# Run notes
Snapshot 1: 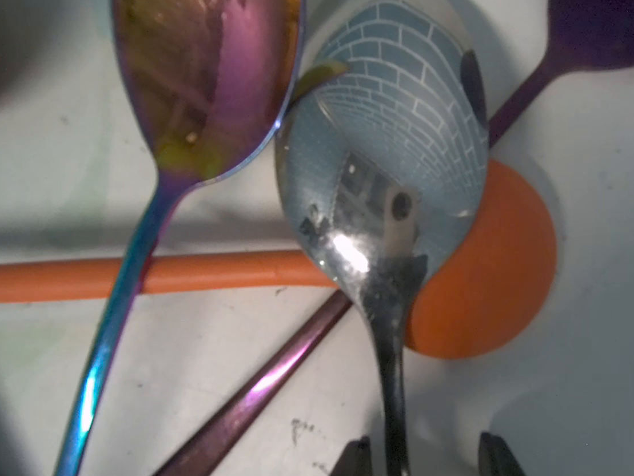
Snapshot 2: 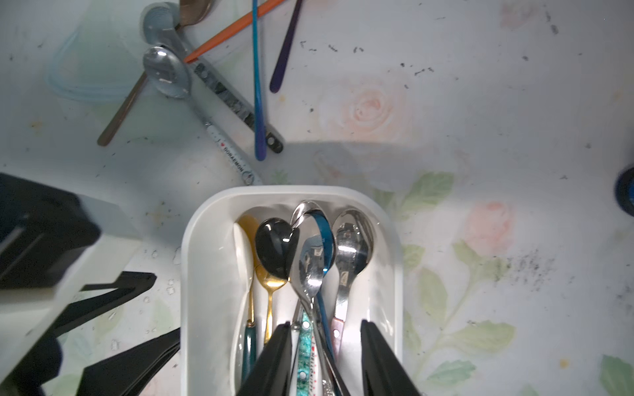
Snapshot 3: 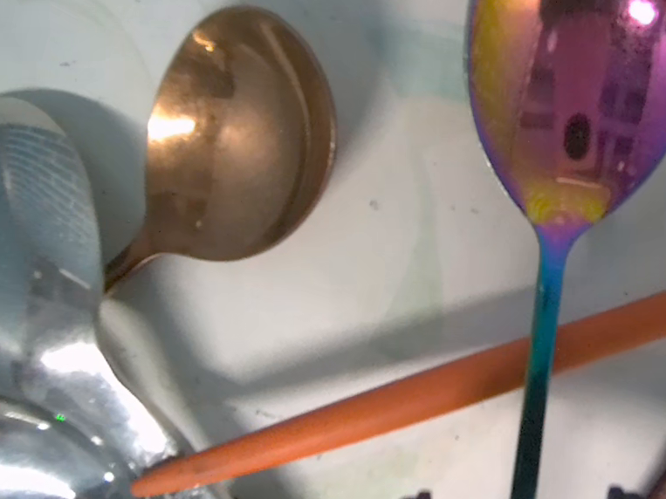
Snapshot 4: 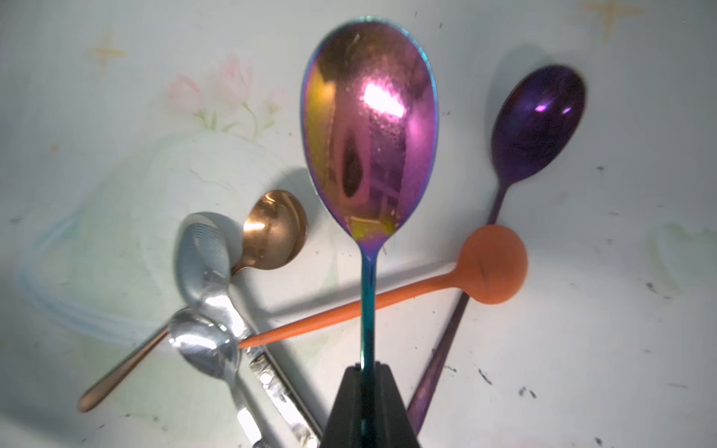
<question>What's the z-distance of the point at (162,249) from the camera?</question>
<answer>173 millimeters</answer>
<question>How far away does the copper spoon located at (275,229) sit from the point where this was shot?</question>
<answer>146 millimeters</answer>
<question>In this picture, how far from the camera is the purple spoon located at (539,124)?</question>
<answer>133 millimeters</answer>
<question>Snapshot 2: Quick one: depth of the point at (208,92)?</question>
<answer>240 millimeters</answer>
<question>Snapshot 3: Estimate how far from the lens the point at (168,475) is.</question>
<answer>141 millimeters</answer>
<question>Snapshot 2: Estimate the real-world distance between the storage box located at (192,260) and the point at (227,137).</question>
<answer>127 millimeters</answer>
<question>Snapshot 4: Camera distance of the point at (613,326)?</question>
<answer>142 millimeters</answer>
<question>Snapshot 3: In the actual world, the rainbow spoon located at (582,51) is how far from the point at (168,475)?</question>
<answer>115 millimeters</answer>
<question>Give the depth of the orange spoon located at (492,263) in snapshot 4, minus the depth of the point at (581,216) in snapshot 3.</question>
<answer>41 millimeters</answer>
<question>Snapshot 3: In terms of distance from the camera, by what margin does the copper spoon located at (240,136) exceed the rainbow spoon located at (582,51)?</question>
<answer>31 millimeters</answer>
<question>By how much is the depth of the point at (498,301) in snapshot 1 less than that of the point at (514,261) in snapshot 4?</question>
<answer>57 millimeters</answer>
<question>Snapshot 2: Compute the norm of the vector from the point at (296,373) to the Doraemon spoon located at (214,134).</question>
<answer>237 millimeters</answer>
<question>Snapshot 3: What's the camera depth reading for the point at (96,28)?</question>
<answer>147 millimeters</answer>
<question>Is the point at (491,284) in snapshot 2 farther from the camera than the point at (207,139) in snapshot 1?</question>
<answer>yes</answer>
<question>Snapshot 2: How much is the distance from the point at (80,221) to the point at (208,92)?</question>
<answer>192 millimeters</answer>
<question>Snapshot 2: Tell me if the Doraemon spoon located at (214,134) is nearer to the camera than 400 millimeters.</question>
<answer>yes</answer>
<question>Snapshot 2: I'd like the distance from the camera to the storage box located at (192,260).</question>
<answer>164 millimeters</answer>
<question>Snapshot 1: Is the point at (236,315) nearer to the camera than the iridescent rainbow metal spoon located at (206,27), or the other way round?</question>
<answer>the iridescent rainbow metal spoon located at (206,27)</answer>
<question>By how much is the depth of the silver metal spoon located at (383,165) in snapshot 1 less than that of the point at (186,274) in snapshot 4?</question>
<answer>89 millimeters</answer>
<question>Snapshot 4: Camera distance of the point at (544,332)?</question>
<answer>146 millimeters</answer>
